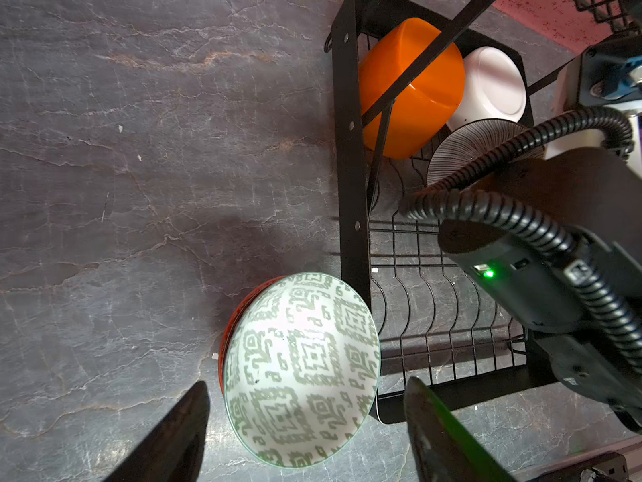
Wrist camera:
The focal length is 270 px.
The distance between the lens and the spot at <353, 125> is 10.8 inches.
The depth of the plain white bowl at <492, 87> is 13.4 inches.
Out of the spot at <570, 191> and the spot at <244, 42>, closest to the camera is the spot at <570, 191>.
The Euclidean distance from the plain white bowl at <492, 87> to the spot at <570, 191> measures 11.9 inches.
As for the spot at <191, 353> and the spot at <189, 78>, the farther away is the spot at <189, 78>.
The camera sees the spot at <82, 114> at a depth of 8.8 inches.
